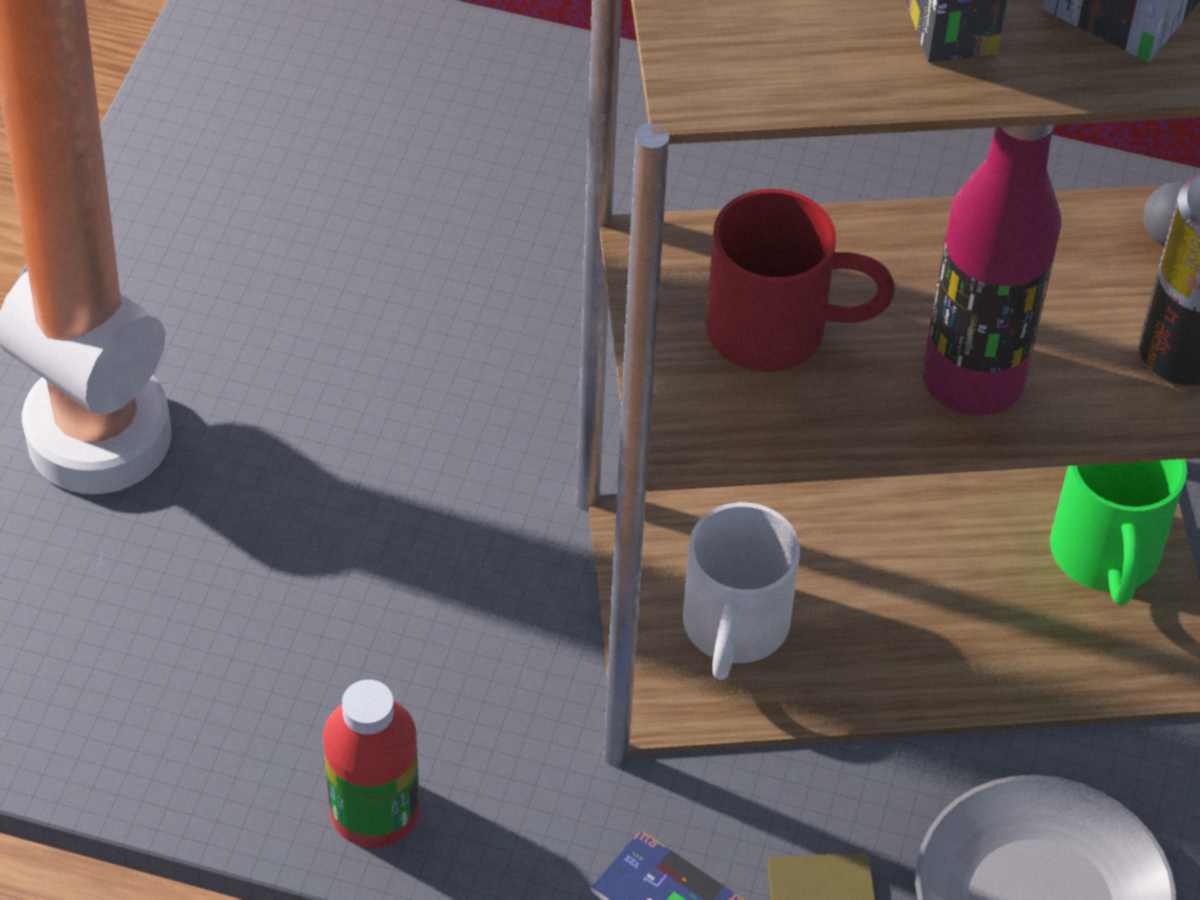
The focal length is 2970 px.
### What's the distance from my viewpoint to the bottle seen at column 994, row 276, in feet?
5.2

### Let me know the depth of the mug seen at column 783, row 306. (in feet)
5.5

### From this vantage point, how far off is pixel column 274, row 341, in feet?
6.9

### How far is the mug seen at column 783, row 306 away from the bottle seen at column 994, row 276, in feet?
0.4

